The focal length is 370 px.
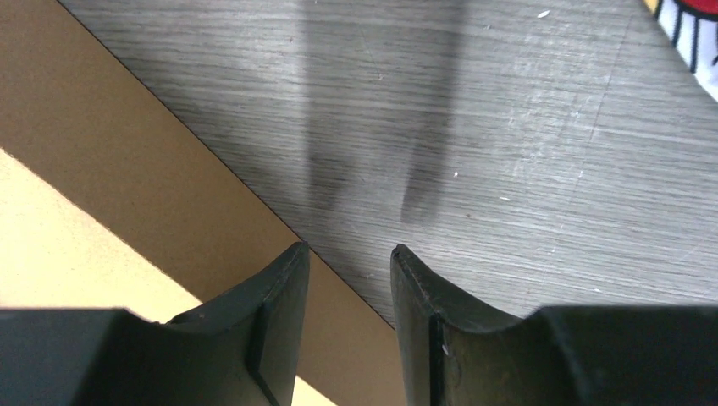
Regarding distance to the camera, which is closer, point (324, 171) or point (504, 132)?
point (504, 132)

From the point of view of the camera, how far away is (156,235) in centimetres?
13.4

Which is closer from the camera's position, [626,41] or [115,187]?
[626,41]

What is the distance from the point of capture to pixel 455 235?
157mm

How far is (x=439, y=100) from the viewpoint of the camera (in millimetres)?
123

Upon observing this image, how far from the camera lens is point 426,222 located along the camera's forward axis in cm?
15.7

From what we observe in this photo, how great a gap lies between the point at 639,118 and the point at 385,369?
0.507 feet

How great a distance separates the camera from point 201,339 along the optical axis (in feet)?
0.16

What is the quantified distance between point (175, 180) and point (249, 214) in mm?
33

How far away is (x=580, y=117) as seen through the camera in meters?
0.12

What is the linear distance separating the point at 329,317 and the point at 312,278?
0.068ft

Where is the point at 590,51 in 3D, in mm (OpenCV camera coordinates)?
(69, -45, 105)

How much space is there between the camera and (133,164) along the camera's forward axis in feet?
0.45

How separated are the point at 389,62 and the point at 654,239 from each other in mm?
120

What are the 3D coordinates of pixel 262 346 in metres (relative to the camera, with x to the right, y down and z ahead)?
(-0.019, 0.029, 0.075)

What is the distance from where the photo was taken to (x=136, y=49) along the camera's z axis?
135mm

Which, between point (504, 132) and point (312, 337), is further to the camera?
point (312, 337)
